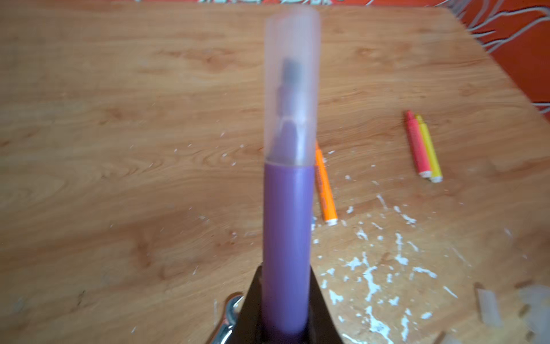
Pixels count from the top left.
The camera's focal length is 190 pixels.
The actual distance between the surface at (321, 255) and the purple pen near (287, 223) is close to 0.207 metres.
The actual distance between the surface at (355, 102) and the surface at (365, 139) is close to 0.073 metres.
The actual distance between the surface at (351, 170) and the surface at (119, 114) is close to 0.340 metres.
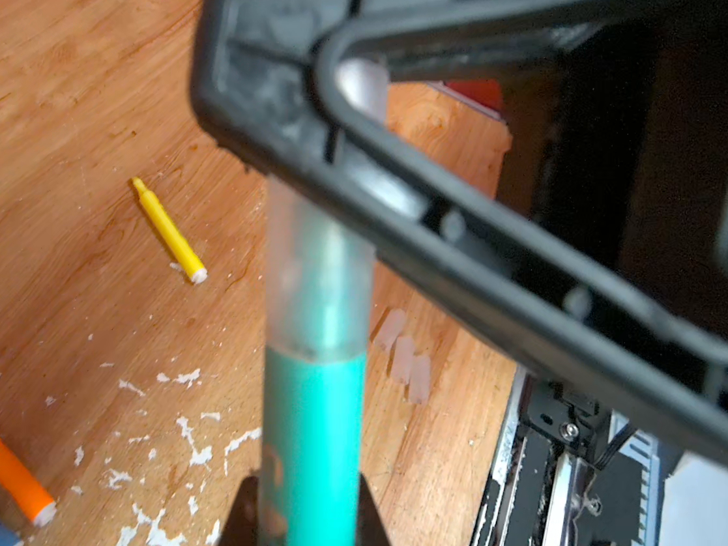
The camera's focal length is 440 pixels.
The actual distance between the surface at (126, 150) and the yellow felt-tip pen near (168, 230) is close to 0.110 metres.
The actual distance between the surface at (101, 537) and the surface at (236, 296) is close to 0.185 metres.
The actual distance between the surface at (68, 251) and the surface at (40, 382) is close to 0.107 metres.
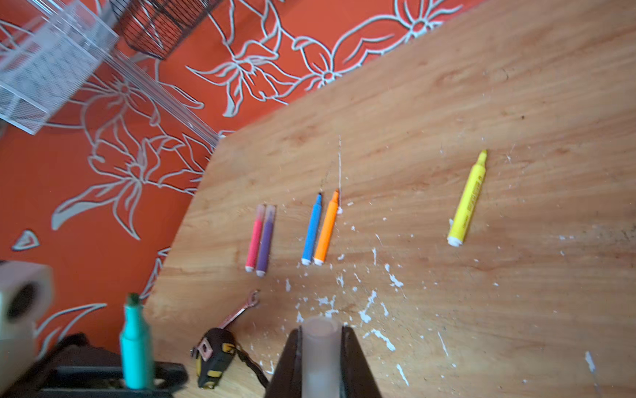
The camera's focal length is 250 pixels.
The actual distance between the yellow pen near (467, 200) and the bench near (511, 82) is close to 0.185 metres.
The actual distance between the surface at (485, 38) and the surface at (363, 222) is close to 0.348 metres.
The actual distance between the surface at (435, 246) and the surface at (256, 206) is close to 0.384 metres.
